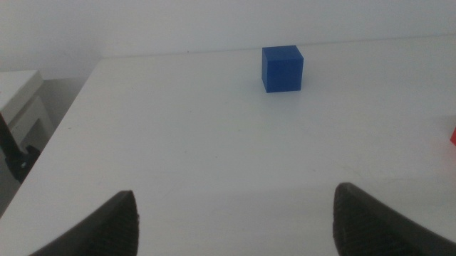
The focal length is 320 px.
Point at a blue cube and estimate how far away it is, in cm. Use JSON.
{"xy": [283, 68], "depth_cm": 44.3}
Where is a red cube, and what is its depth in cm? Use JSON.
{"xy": [454, 135], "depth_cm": 35.7}
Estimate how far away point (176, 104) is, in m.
0.462
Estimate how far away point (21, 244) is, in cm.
27.9
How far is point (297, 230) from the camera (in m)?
0.276
